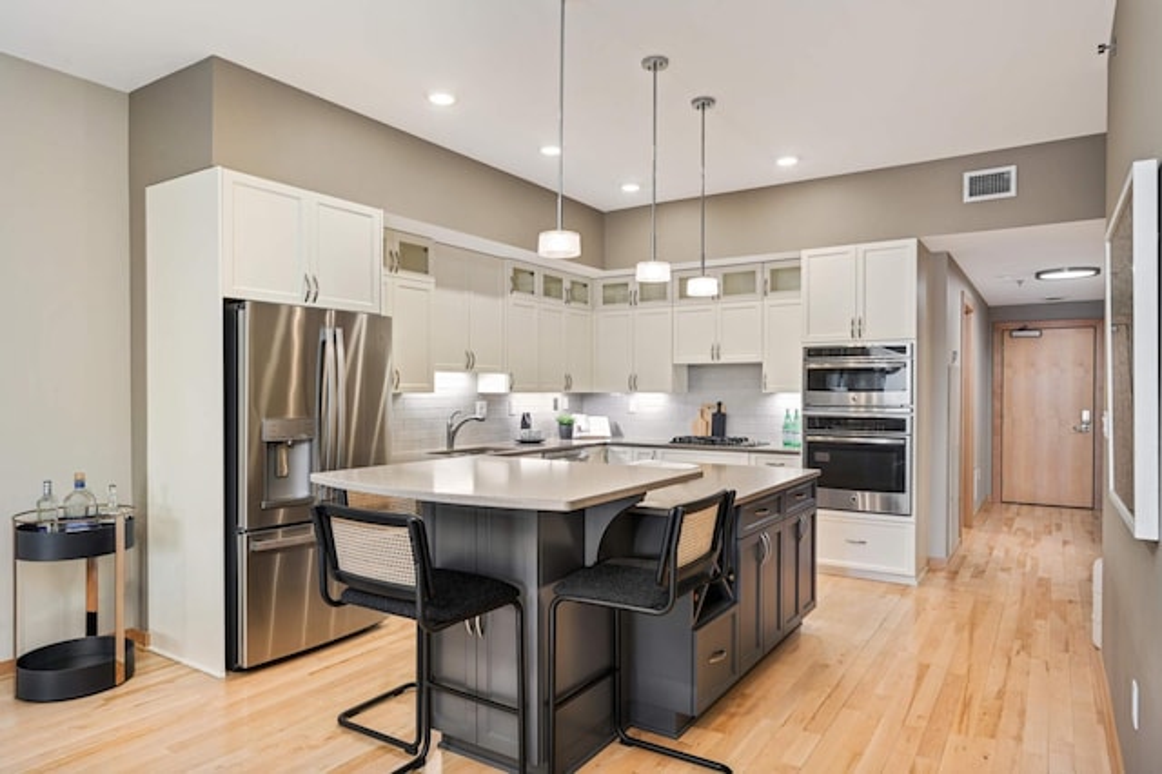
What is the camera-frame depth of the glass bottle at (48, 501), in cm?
343.6
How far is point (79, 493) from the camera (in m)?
3.49
